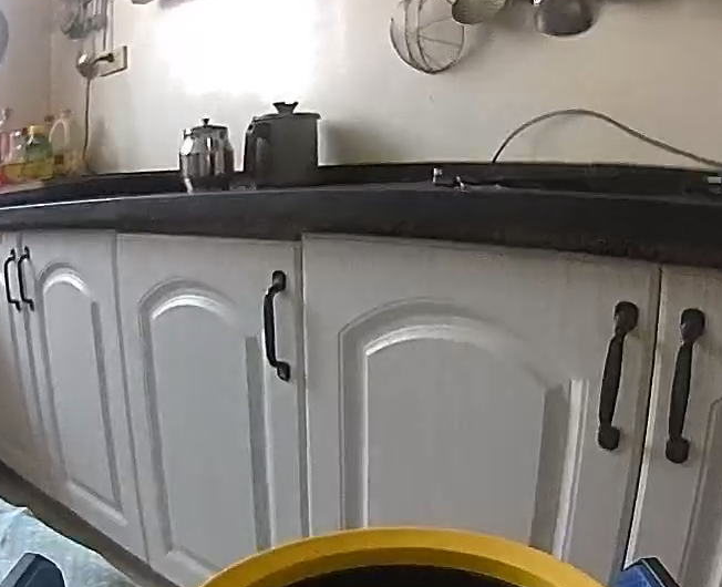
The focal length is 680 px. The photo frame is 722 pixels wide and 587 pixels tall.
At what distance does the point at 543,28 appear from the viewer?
110.2 centimetres

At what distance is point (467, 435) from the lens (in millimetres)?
648

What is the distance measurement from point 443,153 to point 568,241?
2.462 feet

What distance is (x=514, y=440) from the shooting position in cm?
61.5

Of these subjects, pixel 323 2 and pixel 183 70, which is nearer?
pixel 323 2

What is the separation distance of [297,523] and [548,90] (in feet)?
2.684

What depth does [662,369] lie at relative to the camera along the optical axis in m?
0.515

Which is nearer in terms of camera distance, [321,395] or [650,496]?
[650,496]

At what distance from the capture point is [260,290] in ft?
2.637

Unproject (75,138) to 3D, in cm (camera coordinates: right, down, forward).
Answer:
(-88.7, -50.6, 197.5)

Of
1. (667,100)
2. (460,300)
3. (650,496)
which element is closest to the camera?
(650,496)

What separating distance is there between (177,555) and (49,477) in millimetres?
485

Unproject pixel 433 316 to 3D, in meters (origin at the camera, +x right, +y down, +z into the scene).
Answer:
(0.070, 0.021, 0.655)

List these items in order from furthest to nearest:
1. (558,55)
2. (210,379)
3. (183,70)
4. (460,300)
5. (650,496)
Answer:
(183,70) > (558,55) > (210,379) > (460,300) > (650,496)

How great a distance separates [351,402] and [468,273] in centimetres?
20.9

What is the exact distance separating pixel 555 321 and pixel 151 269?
1.976ft

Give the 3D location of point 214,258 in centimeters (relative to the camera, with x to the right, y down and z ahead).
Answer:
(-18.6, -4.6, 85.3)

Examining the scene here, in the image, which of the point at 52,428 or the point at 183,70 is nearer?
the point at 52,428

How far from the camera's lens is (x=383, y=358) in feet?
2.295

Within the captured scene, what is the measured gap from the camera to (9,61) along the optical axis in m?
2.035

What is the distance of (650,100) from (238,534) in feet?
3.040

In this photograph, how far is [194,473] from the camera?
3.140 feet

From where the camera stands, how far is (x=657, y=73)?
991 mm
